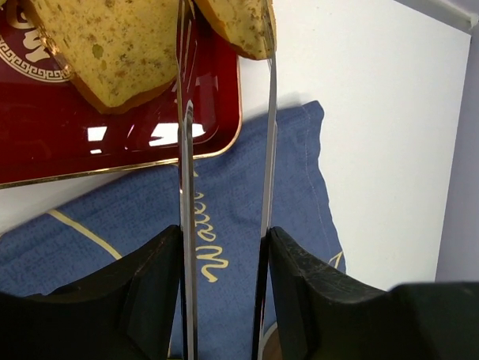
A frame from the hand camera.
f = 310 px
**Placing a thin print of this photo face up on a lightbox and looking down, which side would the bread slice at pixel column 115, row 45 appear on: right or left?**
left

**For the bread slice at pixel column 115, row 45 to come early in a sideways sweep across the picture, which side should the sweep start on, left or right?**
left

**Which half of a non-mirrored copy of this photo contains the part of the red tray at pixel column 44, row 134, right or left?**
left

